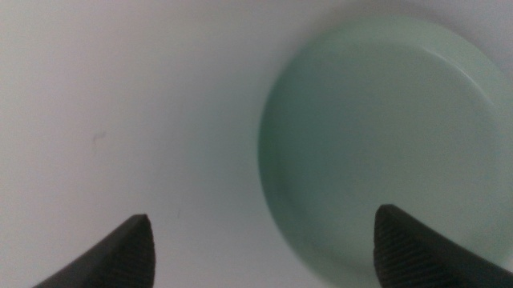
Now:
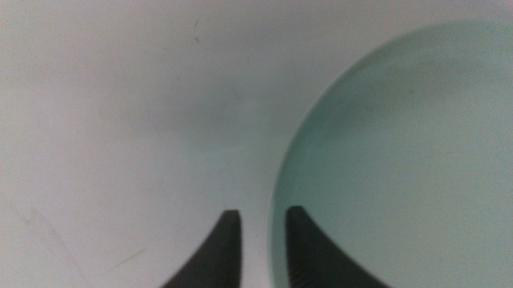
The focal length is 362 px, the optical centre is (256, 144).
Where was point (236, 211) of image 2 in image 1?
on the gripper
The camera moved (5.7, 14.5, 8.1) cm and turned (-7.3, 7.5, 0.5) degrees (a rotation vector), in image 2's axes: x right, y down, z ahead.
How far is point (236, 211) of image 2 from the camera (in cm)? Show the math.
Same point in image 1: it moves with the camera, so can't triangulate
Estimated depth ~ 11.1 cm
